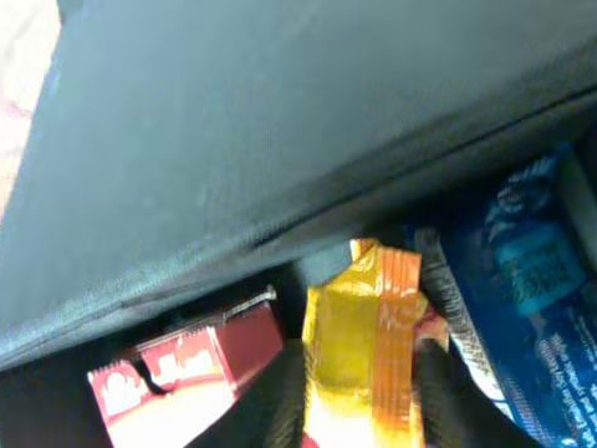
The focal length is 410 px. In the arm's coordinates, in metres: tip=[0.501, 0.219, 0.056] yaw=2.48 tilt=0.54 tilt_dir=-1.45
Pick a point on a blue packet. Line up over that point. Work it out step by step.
Blue packet: pixel (536, 286)
Going straight down, the gripper lands at: (357, 370)
Error right in the picture ~ 0.038 m
Error up in the picture ~ 0.019 m
Picture right, in the arm's axes = (cos(yaw), sin(yaw)) = (cos(2.48), sin(2.48)) = (-0.789, 0.614)
Picture up, in the arm's axes = (-sin(yaw), cos(yaw)) = (-0.614, -0.789)
Move = error right * picture right + error up * picture up = 0.038 * (-0.789, 0.614) + 0.019 * (-0.614, -0.789) = (-0.042, 0.008) m
Target = tip + move = (0.501, 0.219) + (-0.042, 0.008) = (0.459, 0.227) m
Distance to move = sqrt((-0.042)**2 + 0.008**2) = 0.043 m
Lined up already (within 0.02 m)? 0.043 >= 0.02, so no
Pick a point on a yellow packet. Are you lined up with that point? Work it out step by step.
Yellow packet: pixel (362, 325)
Going straight down, the gripper lands at: (357, 370)
Error right in the picture ~ 0.002 m
Error up in the picture ~ 0.012 m
Picture right, in the arm's axes = (cos(yaw), sin(yaw)) = (cos(2.48), sin(2.48)) = (-0.789, 0.614)
Picture up, in the arm's axes = (-sin(yaw), cos(yaw)) = (-0.614, -0.789)
Move = error right * picture right + error up * picture up = 0.002 * (-0.789, 0.614) + 0.012 * (-0.614, -0.789) = (-0.009, -0.008) m
Target = tip + move = (0.501, 0.219) + (-0.009, -0.008) = (0.492, 0.211) m
Distance to move = sqrt((-0.009)**2 + (-0.008)**2) = 0.012 m
Lined up (within 0.02 m)? 0.012 < 0.02, so yes
